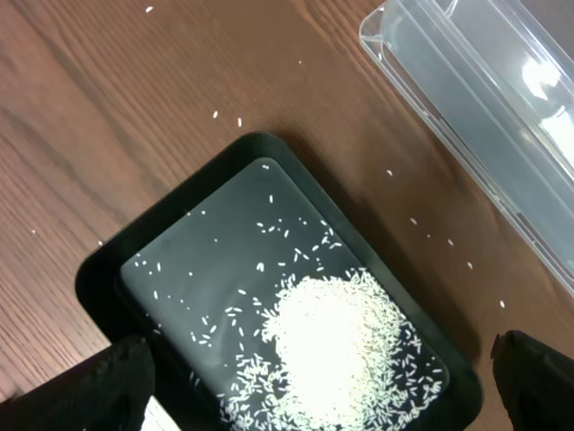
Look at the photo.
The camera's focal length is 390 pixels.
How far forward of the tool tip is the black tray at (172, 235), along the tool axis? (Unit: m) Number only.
0.209
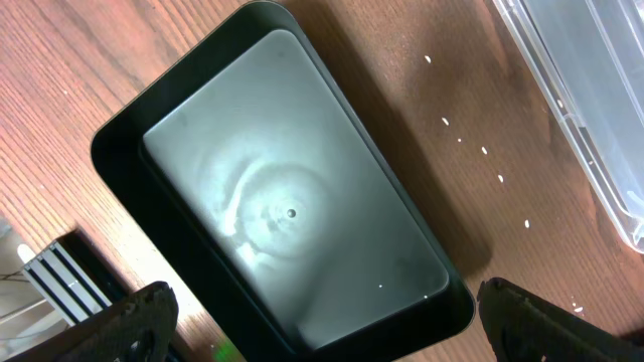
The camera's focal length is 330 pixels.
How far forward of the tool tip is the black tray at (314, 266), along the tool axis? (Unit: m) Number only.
0.152
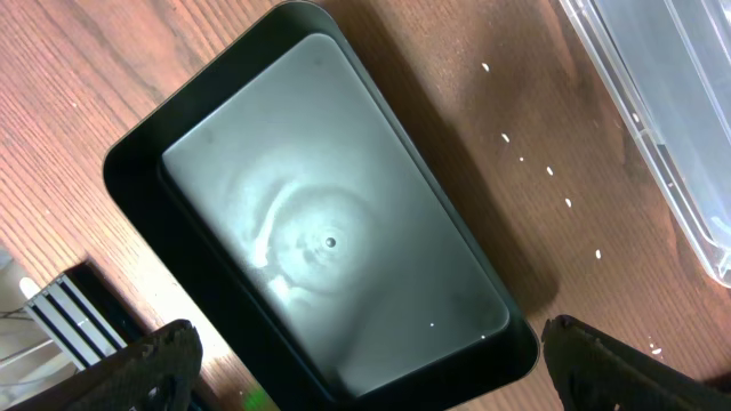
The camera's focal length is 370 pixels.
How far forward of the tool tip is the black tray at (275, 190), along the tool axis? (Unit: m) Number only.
0.177
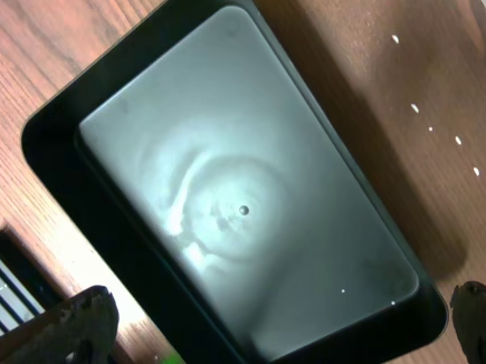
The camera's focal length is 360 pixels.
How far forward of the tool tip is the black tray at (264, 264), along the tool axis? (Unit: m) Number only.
0.154
